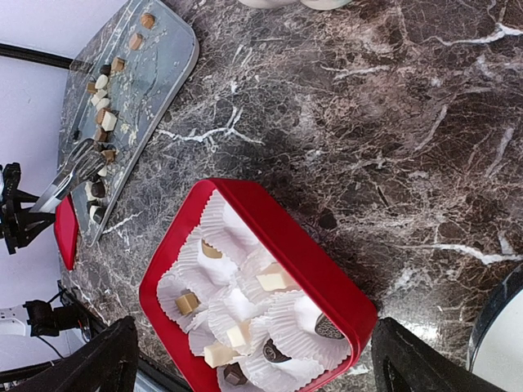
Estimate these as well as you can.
how much to move the arm left or right and up or down so it lines up with the tray at pixel x=142, y=90
Spell it out. Answer: left seventeen centimetres and up seven centimetres
Give me the fingertip distance to the chocolate at pixel x=273, y=354. Spell it out. Answer: sixteen centimetres
I need to line up with the red box at pixel x=346, y=305. How far sideways? Spell it out. Answer: right six centimetres
Tell me the distance from the camera to the red box at pixel x=346, y=305. Spell it out. Answer: seventeen centimetres
How much farther forward along the approach axis is the tray at pixel x=142, y=90 than the fingertips? Spell it out. Answer: thirty-five centimetres
